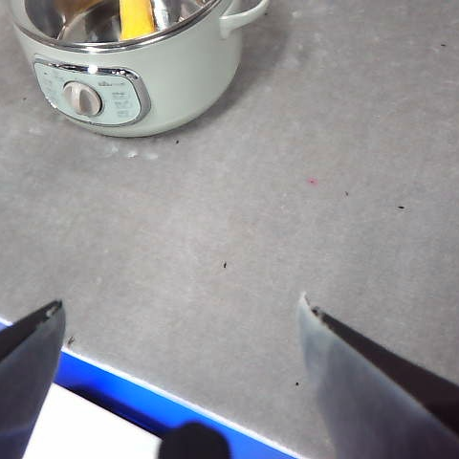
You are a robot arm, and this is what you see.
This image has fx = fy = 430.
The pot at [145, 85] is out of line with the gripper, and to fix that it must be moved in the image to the right.
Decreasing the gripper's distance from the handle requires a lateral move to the right.
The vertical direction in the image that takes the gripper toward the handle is up.
